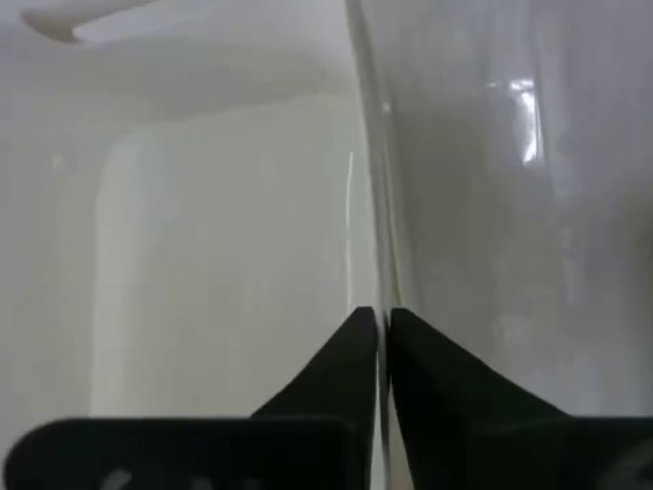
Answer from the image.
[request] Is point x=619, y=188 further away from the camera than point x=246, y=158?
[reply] No.
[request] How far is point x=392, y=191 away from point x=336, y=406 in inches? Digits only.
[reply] 5.4
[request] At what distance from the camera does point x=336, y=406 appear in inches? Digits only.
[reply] 2.4
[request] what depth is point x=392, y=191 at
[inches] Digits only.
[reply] 7.4
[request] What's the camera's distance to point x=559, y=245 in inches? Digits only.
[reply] 6.9
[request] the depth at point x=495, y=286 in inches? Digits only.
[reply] 7.3
